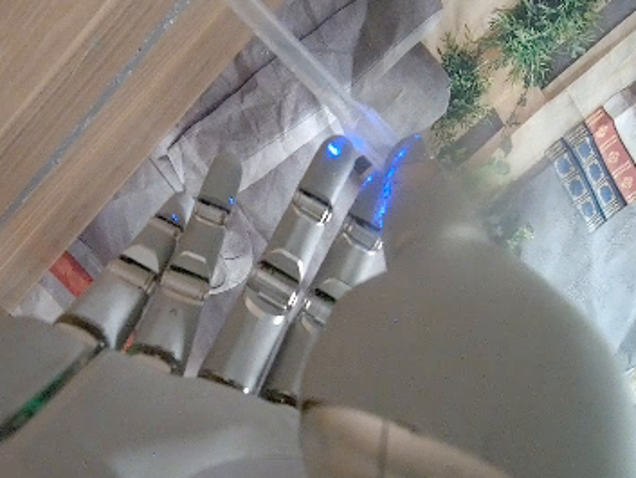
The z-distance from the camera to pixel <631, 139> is 69.2 cm.
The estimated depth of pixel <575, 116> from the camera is 67.6 cm.
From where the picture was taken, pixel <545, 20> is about 65.5 cm away.
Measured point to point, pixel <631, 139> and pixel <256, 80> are 55.3 cm apart.
